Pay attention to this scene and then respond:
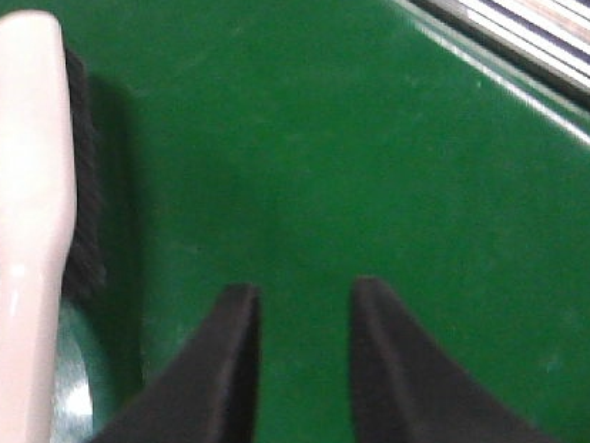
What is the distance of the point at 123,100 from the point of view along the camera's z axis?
401mm

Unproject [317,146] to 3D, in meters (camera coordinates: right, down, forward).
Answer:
(0.012, -0.041, 0.378)

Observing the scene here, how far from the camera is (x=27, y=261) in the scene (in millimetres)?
284

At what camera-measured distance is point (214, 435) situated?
0.338ft

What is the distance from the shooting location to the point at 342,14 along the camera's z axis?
42.5 cm

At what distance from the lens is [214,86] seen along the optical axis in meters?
0.402

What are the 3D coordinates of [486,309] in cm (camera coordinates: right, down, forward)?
(8.8, 4.0, 32.9)

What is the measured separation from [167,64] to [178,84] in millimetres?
18

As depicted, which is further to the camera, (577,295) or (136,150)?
(136,150)

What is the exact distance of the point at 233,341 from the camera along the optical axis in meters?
0.121

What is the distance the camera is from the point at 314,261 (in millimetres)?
345

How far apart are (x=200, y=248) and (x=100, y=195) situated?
6.2 cm

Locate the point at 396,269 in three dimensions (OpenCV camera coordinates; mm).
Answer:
(49, 23, 341)

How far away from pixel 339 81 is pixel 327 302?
0.442 ft

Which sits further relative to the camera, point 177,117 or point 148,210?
point 177,117

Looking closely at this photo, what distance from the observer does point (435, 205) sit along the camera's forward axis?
35.7cm

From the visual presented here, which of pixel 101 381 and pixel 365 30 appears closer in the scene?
pixel 101 381

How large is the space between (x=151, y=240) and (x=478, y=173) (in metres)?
0.171

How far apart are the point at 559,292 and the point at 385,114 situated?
0.129 m

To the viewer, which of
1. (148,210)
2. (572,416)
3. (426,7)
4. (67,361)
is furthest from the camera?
(426,7)

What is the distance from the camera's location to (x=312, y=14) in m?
0.426

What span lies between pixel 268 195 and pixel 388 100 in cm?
9.0

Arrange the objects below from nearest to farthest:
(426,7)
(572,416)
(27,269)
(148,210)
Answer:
1. (27,269)
2. (572,416)
3. (148,210)
4. (426,7)
